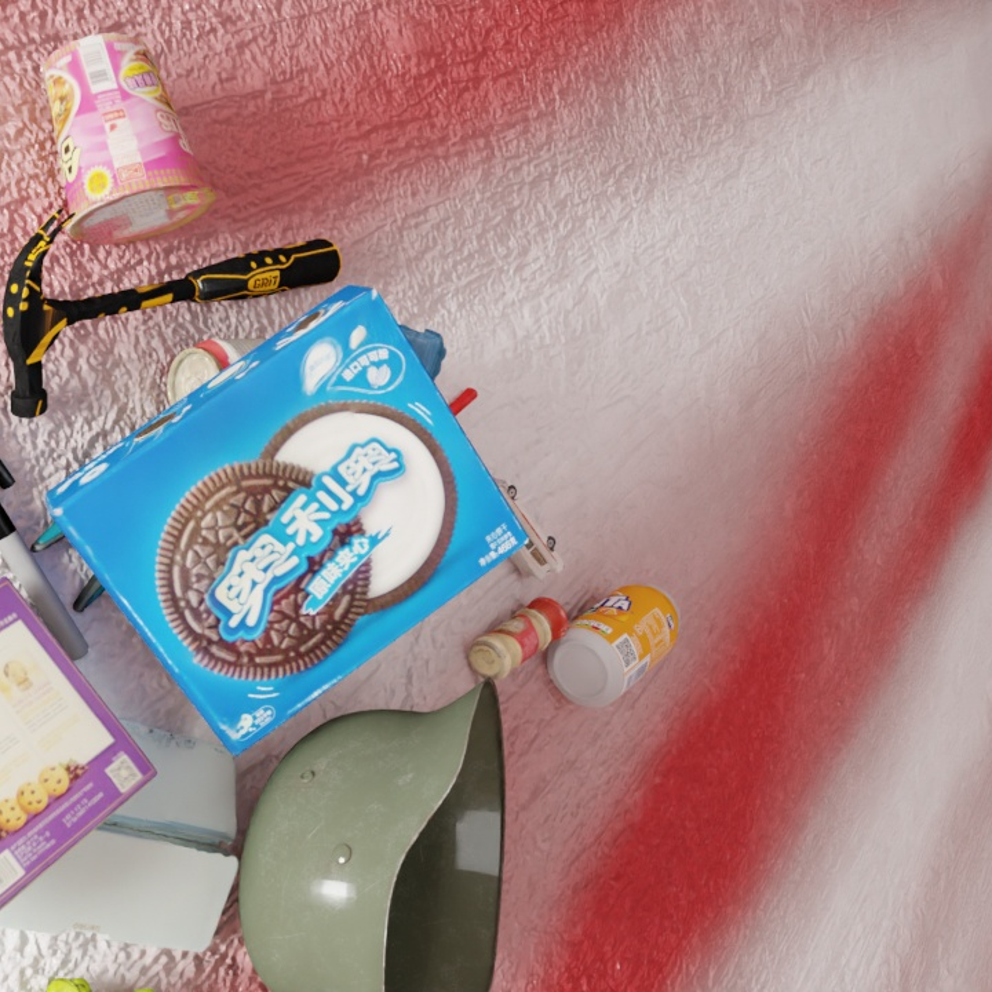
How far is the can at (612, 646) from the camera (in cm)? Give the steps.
Opposite edges: (559, 692), (668, 597)
Actual span ≈ 13.6 cm
Span in pixels = sqrt((668 - 559)^2 + (692 - 597)^2) = 145 px
Focal length ≈ 1260 px
Distance from the camera = focal length * actual span / span in pixels = 1260 * 13.6 / 145 = 118.2 cm
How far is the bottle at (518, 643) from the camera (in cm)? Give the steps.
Opposite edges: (472, 670), (563, 608)
Actual span ≈ 9.6 cm
Span in pixels = sqrt((563 - 472)^2 + (670 - 608)^2) = 110 px
Distance from the camera = focal length * actual span / span in pixels = 1260 * 9.6 / 110 = 110.0 cm
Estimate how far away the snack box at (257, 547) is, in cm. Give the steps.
Opposite edges: (132, 627), (446, 401)
Actual span ≈ 24.1 cm
Span in pixels = sqrt((446 - 132)^2 + (627 - 401)^2) = 387 px
Distance from the camera = focal length * actual span / span in pixels = 1260 * 24.1 / 387 = 78.5 cm
